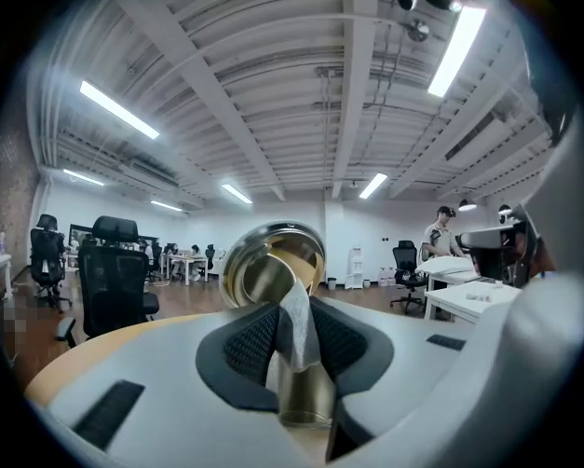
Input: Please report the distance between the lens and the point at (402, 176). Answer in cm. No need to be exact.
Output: 299 cm
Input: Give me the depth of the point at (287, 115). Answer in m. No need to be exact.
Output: 1.68 m
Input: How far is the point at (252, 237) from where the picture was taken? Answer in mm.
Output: 137 mm
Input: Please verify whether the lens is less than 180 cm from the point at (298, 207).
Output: no
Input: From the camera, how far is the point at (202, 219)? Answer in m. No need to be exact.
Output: 4.50 m
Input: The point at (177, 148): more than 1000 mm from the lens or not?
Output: yes
